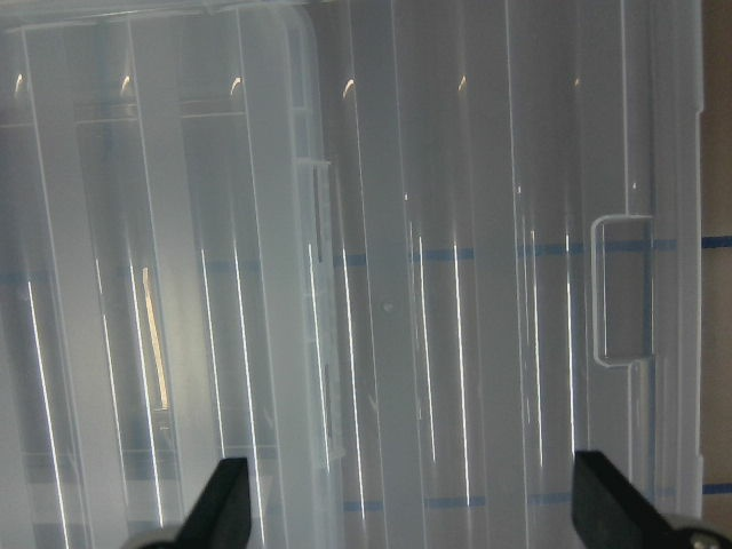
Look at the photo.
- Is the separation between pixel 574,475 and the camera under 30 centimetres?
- Yes
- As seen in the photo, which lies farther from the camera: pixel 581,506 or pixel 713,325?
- Pixel 713,325
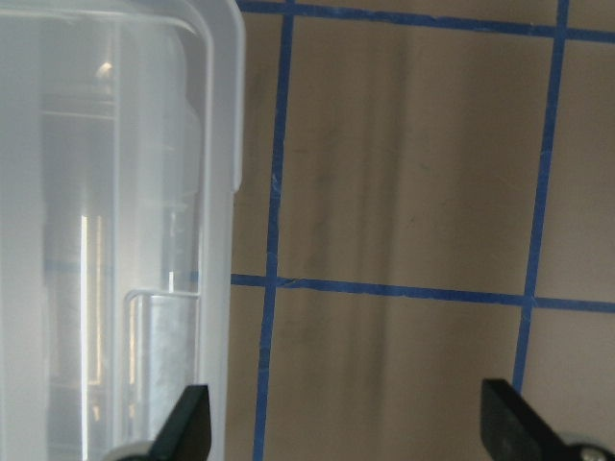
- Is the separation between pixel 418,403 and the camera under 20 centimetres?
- No
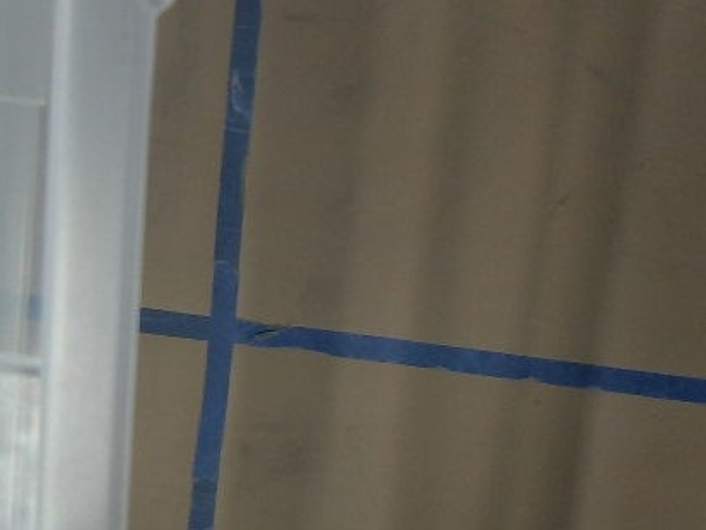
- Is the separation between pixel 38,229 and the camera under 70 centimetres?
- Yes
